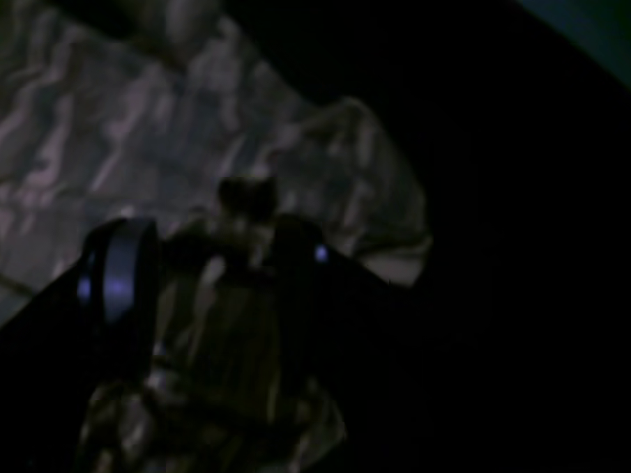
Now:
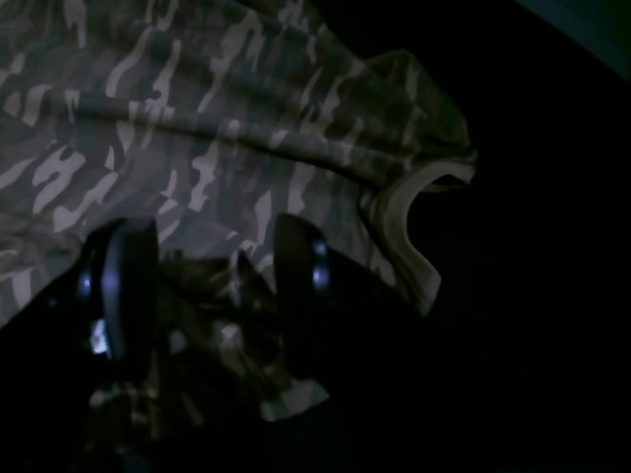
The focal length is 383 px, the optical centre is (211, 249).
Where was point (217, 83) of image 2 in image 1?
[117, 149]
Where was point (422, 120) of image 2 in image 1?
[367, 198]
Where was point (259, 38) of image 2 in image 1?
[167, 97]
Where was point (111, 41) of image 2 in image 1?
out of view
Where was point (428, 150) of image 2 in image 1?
[375, 232]
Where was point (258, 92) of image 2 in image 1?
[167, 161]
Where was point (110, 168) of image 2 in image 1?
out of view
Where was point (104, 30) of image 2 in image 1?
out of view
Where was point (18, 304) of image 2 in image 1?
out of view
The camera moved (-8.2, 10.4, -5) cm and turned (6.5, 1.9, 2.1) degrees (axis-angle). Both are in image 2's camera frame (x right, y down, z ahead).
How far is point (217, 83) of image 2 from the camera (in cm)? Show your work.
In image 1: (117, 149)
Lens distortion: small
Corrected for the turn = (117, 149) rotated by (-6.5, -1.9, -2.1) degrees = (103, 197)
Parallax in x = 103 − 217 = -114 px
Pixels from centre = 103 − 211 = -108 px
Depth = (focal length × move right − pixels from centre × move ahead) / parallax = (383 × (-8.2) − (-108) × (-5)) / (-114) = (-3140.6 − 540) / (-114) = -3680.6 / (-114) = 32.3 cm
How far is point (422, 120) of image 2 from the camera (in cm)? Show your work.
In image 1: (367, 198)
Lens distortion: small
Corrected for the turn = (367, 198) rotated by (-6.5, -1.9, -2.1) degrees = (350, 237)
Parallax in y = 237 − 120 = 117 px
Pixels from centre = 237 − 249 = -12 px
Depth = (focal length × move down − pixels from centre × move ahead) / parallax = (383 × 10.4 − (-12) × (-5)) / 117 = (3983.2 − 60) / 117 = 3923.2 / 117 = 33.5 cm
